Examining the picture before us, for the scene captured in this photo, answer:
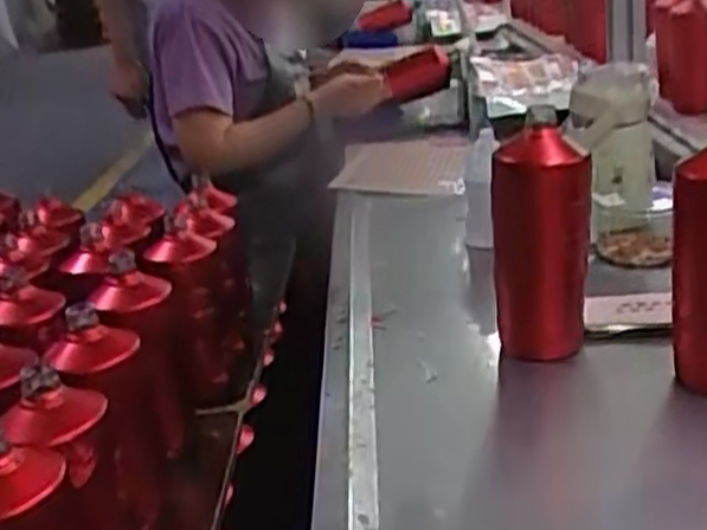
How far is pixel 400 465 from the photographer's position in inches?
34.93

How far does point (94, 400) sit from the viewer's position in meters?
0.67

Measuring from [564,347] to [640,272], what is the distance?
28.5cm

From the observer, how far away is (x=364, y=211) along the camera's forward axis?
1.30 meters

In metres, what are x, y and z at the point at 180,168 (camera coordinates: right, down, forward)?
(-0.291, -0.163, 1.562)

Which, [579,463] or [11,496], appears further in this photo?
[579,463]

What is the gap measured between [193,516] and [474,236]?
1.589 feet

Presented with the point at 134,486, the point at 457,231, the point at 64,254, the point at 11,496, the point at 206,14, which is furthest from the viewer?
the point at 206,14

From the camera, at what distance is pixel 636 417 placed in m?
0.87

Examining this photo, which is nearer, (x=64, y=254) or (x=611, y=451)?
(x=611, y=451)

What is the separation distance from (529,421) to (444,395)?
0.09 meters

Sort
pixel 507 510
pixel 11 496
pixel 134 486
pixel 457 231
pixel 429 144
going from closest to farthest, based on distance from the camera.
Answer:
1. pixel 11 496
2. pixel 134 486
3. pixel 507 510
4. pixel 457 231
5. pixel 429 144

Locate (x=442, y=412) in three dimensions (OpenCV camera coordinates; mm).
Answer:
(79, 132, 820)

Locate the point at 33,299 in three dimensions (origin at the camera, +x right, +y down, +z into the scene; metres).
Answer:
(-0.300, 0.033, 0.877)

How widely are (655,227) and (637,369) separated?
11.93 inches

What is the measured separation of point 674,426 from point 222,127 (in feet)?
3.05

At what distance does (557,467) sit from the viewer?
0.86 meters

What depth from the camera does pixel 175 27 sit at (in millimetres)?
1384

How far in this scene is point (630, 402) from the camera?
86.6 centimetres

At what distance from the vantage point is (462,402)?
31.79 inches

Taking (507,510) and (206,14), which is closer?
(507,510)

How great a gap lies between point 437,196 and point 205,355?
50.7 centimetres

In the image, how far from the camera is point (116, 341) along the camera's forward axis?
0.77 meters
